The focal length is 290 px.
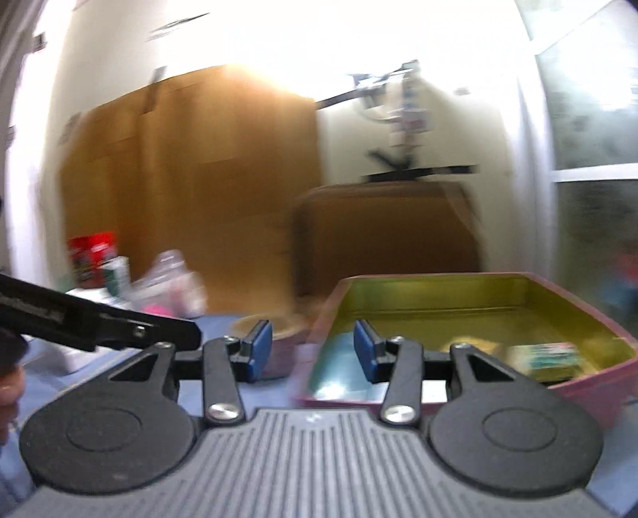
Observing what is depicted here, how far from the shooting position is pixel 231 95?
545 mm

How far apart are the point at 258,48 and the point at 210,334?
1.915 ft

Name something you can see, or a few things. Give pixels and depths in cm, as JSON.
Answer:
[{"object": "green-and-white patterned packet", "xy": [552, 356], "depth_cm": 21.7}]

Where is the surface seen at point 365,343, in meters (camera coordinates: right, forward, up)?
(0.020, 0.105, -0.033)

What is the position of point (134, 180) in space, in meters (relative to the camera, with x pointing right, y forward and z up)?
(-0.428, 0.606, 0.177)

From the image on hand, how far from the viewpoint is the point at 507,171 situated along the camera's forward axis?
1.693 feet

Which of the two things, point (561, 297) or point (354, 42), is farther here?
point (354, 42)

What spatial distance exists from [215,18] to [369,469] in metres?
0.808

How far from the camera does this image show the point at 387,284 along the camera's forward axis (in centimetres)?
44.9

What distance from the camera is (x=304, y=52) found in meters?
0.517

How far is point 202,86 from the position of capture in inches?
21.55

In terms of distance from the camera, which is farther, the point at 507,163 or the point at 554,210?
the point at 507,163

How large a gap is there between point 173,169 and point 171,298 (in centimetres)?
28.6

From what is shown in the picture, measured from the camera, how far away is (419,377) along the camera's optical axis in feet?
0.229

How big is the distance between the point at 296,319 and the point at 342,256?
0.216 meters

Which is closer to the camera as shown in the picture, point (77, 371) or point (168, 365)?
point (168, 365)

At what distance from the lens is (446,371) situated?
81 mm

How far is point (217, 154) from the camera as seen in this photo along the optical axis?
573 millimetres
